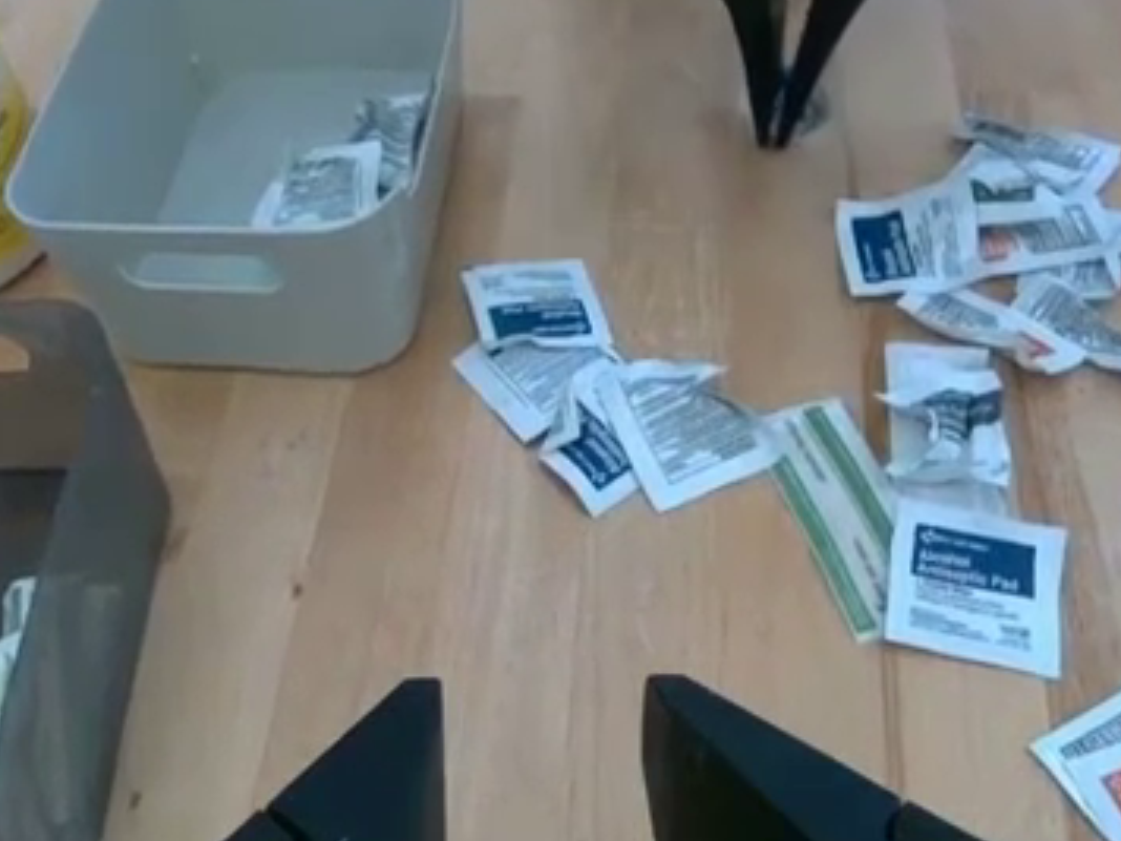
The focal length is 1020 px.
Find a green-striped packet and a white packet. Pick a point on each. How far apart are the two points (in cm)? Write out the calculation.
Green-striped packet: pixel (832, 489), depth ≈ 34.0 cm
White packet: pixel (974, 574), depth ≈ 31.8 cm
Offset across the image ≈ 4.6 cm
Depth offset = 34.0 - 31.8 = 2.2 cm
Distance = √(offset across the image² + depth offset²) = √(4.6² + 2.2²) = 5.1 cm
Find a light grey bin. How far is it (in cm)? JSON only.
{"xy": [231, 55], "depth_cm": 47.7}
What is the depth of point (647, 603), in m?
0.330
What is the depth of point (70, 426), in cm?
35.8
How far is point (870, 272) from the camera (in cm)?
38.5
